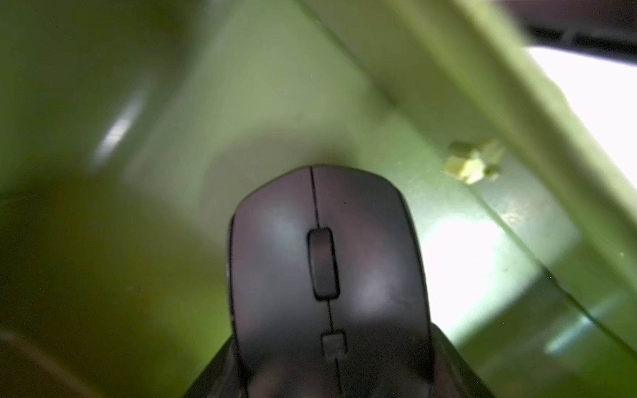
range to the spot at pixel (222, 325) (centimetres): 12
distance the spot at pixel (222, 325) to the spot at pixel (296, 233) (centimetres): 8
the spot at pixel (401, 312) distance from viewpoint (centimetres): 7
the spot at pixel (217, 77) z distance from camera (centimetres): 10
